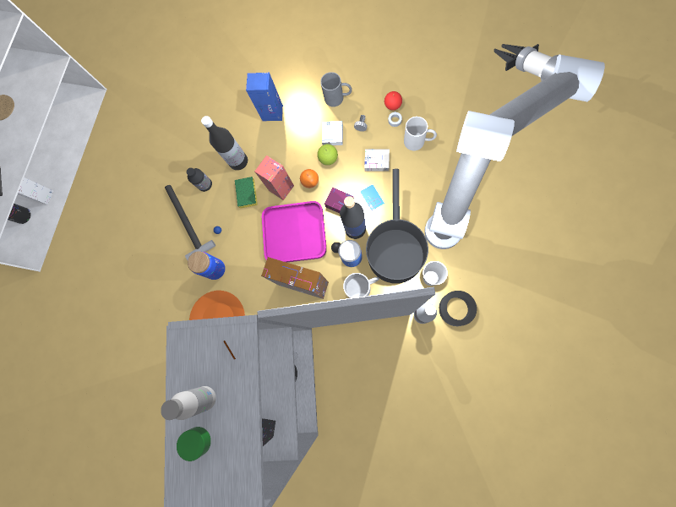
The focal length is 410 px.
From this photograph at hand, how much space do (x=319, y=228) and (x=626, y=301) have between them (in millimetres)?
1041

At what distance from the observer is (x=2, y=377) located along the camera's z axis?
150.1 centimetres

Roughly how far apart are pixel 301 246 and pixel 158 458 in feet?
2.817

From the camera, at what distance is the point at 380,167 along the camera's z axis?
1490 millimetres

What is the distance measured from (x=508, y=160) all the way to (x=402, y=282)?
582 mm

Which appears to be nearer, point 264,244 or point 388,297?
point 388,297

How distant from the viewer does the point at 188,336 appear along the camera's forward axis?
79.7cm

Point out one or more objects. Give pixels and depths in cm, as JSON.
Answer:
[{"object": "tray", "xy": [294, 231], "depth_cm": 150.0}, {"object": "box", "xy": [264, 96], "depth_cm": 144.3}, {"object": "card", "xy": [372, 197], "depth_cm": 150.0}]

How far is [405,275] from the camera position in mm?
1428

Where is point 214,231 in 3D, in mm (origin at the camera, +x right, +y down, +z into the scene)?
(-450, -81, 1508)

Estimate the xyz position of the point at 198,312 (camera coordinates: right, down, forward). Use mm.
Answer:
(-495, 208, 1467)

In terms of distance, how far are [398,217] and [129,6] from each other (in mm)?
1507

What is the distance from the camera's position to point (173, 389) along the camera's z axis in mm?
779

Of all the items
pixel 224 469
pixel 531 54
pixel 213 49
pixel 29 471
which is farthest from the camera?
pixel 213 49

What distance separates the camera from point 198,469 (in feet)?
2.445

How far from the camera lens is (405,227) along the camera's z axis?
141.9 cm

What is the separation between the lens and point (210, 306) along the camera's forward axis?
147.4cm
